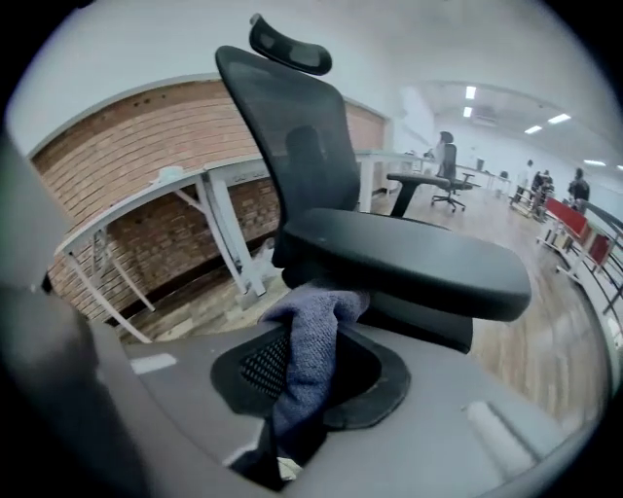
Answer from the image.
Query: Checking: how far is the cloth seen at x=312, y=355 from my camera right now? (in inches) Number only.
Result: 3.2
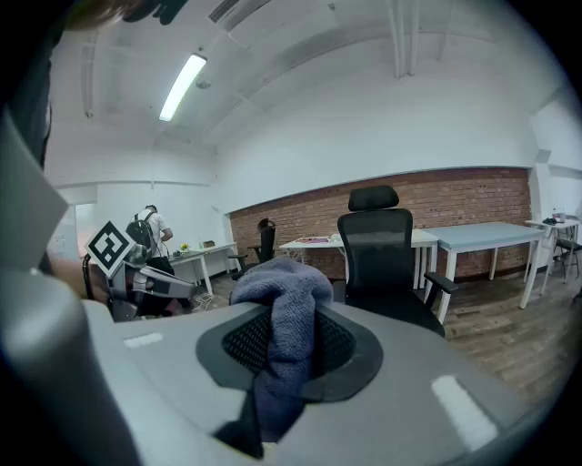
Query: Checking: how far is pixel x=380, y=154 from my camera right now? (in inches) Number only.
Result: 51.2
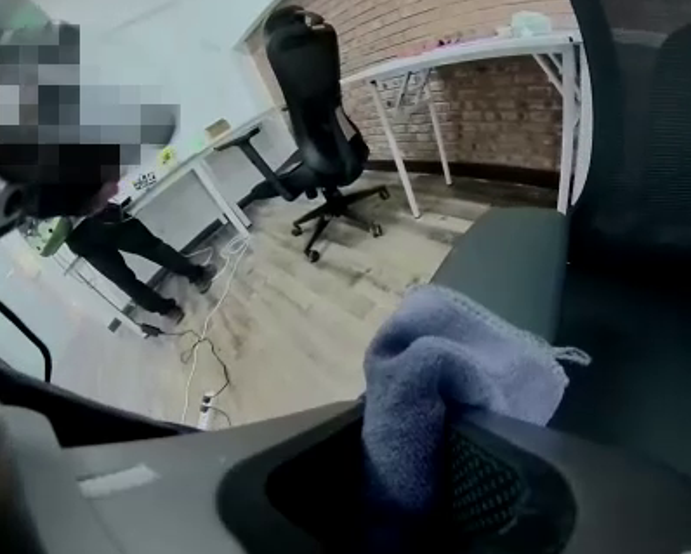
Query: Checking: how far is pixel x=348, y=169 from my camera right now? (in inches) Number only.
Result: 45.3
